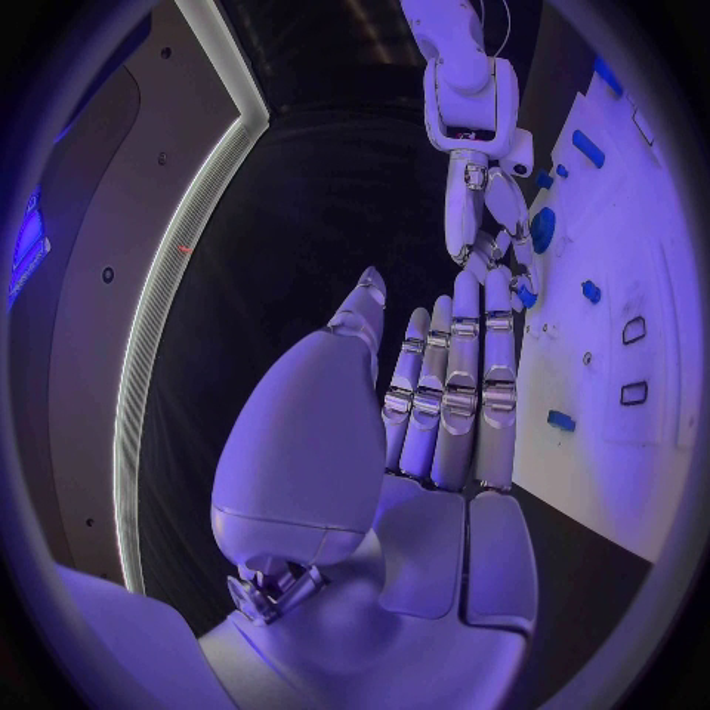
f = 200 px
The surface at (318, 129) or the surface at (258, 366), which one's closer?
surface at (258, 366)
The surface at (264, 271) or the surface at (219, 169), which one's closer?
surface at (264, 271)
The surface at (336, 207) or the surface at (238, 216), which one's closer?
surface at (336, 207)
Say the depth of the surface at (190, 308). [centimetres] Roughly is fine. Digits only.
79
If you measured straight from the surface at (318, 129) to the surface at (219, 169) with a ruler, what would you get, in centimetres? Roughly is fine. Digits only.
68
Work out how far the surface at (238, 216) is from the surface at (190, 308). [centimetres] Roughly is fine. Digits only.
45
